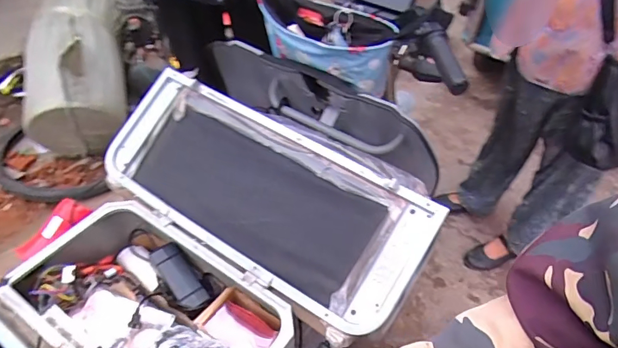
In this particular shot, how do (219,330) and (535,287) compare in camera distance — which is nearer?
(535,287)

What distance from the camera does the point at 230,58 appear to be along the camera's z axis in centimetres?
111.7

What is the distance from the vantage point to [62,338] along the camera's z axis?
0.779 metres

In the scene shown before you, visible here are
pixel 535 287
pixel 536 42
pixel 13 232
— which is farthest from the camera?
pixel 13 232

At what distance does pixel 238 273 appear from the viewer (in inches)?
33.97

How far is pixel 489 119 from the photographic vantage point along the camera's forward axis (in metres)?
2.039

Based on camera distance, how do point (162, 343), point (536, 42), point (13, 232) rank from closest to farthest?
point (162, 343) < point (536, 42) < point (13, 232)

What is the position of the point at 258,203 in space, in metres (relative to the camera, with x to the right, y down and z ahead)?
(-0.106, 0.064, 0.937)

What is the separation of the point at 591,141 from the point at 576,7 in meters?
0.280

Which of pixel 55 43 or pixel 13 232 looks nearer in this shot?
pixel 13 232

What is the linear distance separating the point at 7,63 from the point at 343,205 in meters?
1.788

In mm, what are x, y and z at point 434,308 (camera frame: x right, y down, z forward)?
(415, 444, 1399)

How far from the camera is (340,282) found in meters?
0.832

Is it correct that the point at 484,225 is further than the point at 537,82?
Yes

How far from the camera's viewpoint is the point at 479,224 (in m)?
1.624

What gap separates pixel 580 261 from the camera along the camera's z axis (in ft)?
1.023

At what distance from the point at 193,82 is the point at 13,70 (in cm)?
129.7

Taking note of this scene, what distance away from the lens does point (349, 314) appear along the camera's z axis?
79.6 centimetres

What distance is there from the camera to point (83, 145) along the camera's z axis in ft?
5.653

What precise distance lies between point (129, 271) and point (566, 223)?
0.942 metres

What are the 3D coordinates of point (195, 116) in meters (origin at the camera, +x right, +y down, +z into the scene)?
(-0.261, -0.134, 1.032)

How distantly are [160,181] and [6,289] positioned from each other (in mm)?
339

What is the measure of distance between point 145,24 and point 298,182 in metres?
1.293
